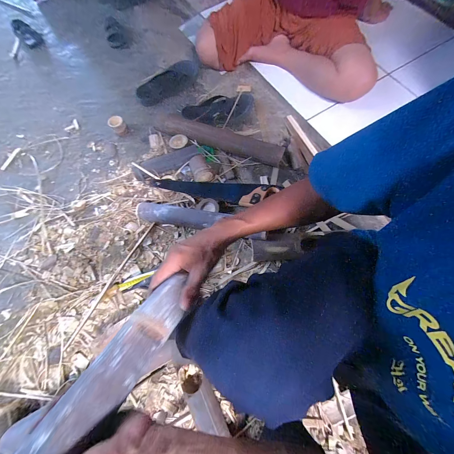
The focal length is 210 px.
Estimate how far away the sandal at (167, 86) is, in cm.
85.7
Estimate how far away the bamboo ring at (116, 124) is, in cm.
81.3
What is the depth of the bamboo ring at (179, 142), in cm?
77.4
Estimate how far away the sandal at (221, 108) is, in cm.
81.6
